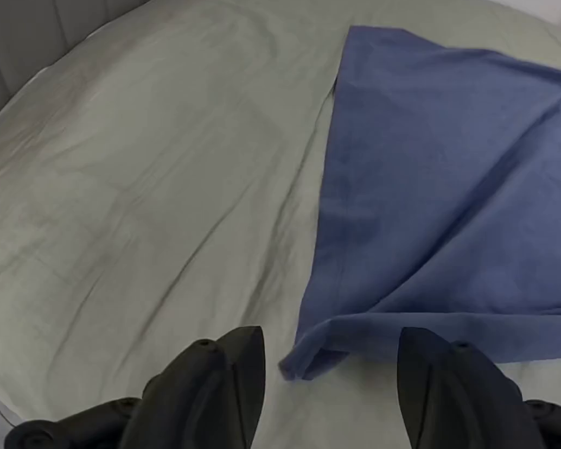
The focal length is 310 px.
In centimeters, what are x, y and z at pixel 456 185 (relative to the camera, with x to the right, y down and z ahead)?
(13.7, -2.9, 21.3)

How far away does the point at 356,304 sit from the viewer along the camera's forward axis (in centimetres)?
16.8

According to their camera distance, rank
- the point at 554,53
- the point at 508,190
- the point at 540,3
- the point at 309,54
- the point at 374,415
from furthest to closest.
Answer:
the point at 540,3, the point at 554,53, the point at 309,54, the point at 508,190, the point at 374,415

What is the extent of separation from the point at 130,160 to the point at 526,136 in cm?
39.5

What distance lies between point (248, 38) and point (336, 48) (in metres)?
0.131

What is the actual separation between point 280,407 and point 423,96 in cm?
31.3

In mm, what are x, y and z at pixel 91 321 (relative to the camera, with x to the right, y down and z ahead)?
(-122, 62, 170)

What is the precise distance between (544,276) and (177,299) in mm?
248

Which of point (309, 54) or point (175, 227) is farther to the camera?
point (309, 54)

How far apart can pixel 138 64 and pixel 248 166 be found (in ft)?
0.938

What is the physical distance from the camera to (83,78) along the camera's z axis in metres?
0.369

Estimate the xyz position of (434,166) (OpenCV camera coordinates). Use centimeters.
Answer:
(12.5, -4.7, 22.7)

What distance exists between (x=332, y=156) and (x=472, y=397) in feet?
0.687

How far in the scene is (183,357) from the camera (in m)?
0.088

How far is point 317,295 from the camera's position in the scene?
0.572ft

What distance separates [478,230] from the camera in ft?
0.604

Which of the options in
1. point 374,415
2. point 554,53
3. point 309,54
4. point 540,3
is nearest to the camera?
point 374,415

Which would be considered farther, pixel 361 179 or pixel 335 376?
pixel 361 179

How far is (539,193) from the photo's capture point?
0.203 metres

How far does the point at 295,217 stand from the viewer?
210mm

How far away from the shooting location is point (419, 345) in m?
0.092

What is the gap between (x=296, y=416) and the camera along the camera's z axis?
138 millimetres
